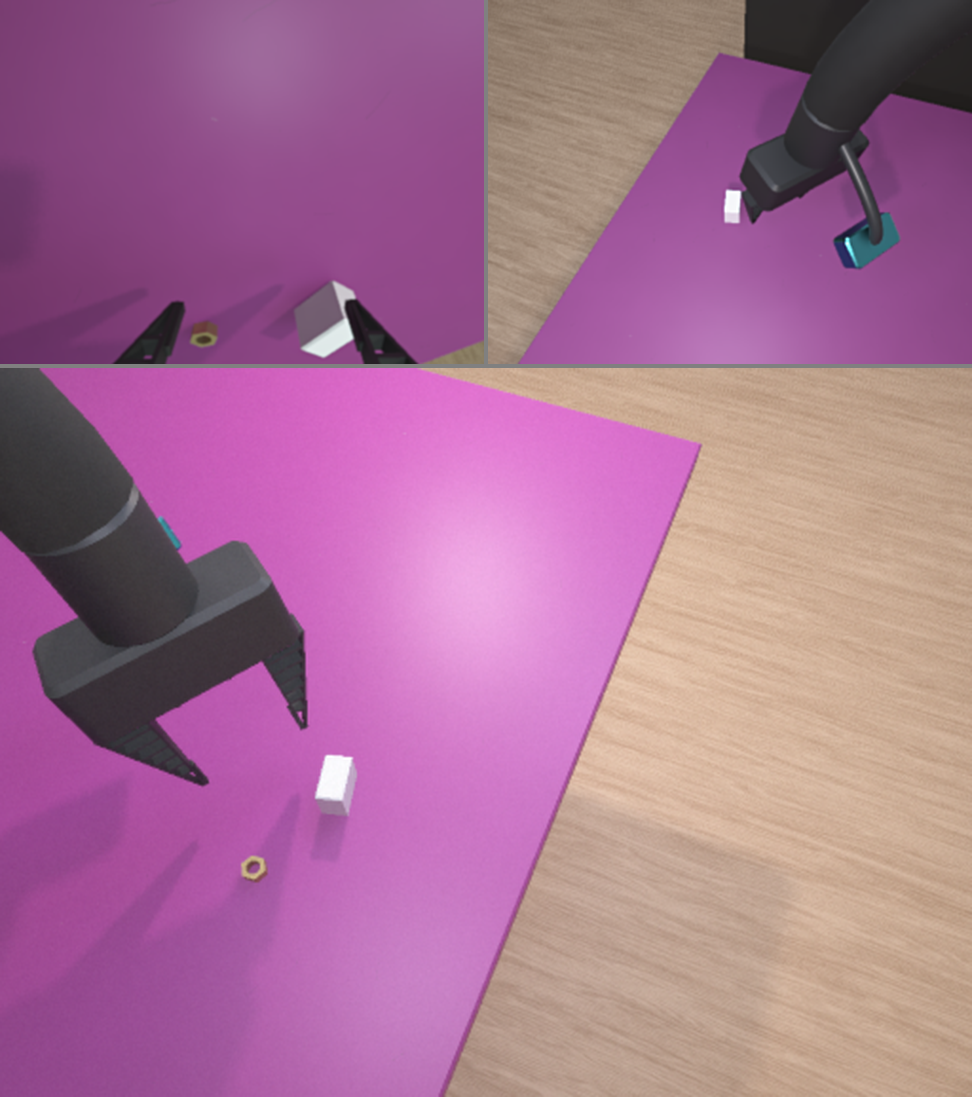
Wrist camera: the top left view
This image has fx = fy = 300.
Prompt: What is the full left/right, up/down, forward/back move of the jaws toward the nut at (203, 329)?
Response: Travel 41 millimetres left, 54 millimetres down and 35 millimetres forward.

Prompt: What is the full left/right, up/down, forward/back move of the jaws toward the block at (324, 320)?
Response: Travel 34 millimetres right, 34 millimetres down and 21 millimetres forward.

